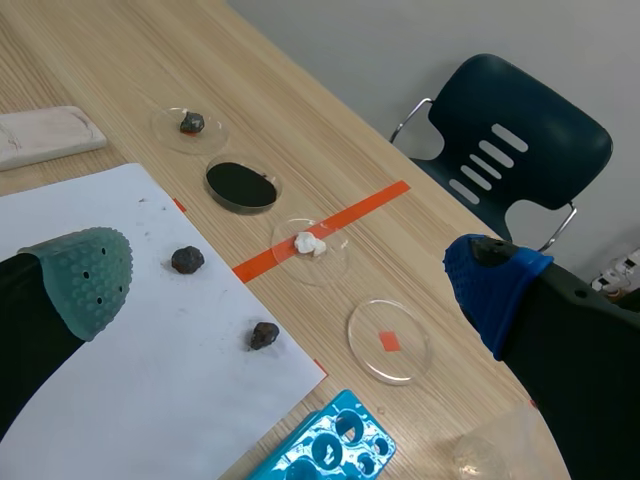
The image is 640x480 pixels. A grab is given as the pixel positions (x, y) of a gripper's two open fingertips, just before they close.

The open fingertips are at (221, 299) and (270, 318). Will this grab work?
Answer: No

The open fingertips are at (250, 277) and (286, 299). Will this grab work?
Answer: No

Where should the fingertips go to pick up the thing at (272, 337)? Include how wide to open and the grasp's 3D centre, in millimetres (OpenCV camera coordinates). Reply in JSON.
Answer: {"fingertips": [[241, 328], [282, 350]], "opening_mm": 41, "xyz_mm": [-55, 88, 340]}

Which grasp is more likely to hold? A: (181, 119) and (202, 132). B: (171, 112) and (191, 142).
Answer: A

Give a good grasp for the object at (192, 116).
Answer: [[167, 132], [213, 119]]

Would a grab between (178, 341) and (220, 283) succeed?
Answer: No

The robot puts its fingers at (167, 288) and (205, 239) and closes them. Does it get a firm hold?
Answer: Yes

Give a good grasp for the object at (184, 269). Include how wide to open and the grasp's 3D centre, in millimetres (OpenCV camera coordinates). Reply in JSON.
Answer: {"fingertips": [[151, 272], [220, 254]], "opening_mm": 66, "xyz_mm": [-128, 23, 361]}

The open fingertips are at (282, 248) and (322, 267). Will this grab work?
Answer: No

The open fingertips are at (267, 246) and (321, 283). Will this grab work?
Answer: No

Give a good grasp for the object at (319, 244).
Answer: [[282, 230], [334, 264]]

